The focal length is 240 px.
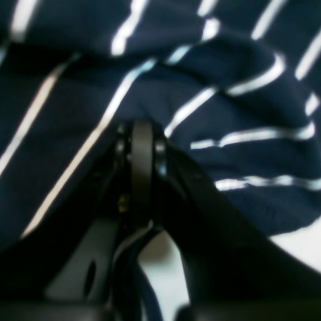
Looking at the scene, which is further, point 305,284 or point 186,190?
point 186,190

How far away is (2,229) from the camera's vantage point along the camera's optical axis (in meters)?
0.12

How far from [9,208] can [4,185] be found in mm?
12

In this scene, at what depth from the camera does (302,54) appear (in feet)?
0.40

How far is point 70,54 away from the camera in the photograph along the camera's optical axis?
0.10 m

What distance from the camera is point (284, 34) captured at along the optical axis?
11.9 cm

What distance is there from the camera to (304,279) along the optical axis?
5.1 cm

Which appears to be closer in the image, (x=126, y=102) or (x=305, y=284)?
(x=305, y=284)

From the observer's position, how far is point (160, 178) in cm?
9.0

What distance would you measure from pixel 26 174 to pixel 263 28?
13.4cm

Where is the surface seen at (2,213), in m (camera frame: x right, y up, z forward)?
(-0.081, -0.027, 0.120)

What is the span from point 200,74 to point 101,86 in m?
0.05

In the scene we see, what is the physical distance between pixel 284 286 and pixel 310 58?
116mm

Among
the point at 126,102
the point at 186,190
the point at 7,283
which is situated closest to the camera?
the point at 7,283

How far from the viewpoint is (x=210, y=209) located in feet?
0.23

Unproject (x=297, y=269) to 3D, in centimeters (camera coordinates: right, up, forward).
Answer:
(2.9, -2.3, 5.3)

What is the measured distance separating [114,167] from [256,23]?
0.314 ft

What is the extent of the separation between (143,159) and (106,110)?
3.7 centimetres

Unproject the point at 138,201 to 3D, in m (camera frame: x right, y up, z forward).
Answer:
(-0.009, -0.016, 0.095)

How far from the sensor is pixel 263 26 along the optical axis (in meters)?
0.12

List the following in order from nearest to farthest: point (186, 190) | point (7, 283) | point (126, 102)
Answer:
point (7, 283) → point (186, 190) → point (126, 102)

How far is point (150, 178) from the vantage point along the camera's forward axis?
9.3 centimetres
